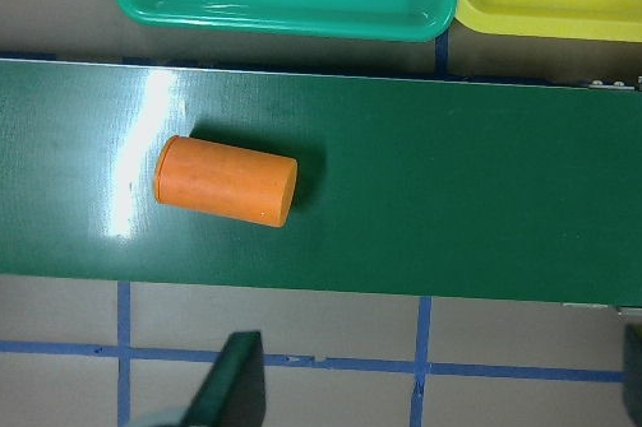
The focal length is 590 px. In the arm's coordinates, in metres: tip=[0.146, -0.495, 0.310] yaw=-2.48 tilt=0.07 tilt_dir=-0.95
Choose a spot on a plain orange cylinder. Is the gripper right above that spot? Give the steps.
Plain orange cylinder: at (204, 177)
Going straight down, the gripper lands at: (413, 196)
Error right in the picture ≈ -0.133 m
Error up in the picture ≈ 0.020 m
Picture right, in the arm's axes = (cos(yaw), sin(yaw)) = (cos(-2.48), sin(-2.48)) = (-0.789, -0.614)
Picture up, in the arm's axes = (-sin(yaw), cos(yaw)) = (0.614, -0.789)
Move = error right × picture right + error up × picture up = -0.133 × (-0.789, -0.614) + 0.020 × (0.614, -0.789) = (0.117, 0.066) m
Target = tip + move = (0.146, -0.495) + (0.117, 0.066) = (0.263, -0.429) m
Distance to move = √(0.117² + 0.066²) = 0.134 m
Lined up (within 0.02 m)? 0.134 ≥ 0.02, so no
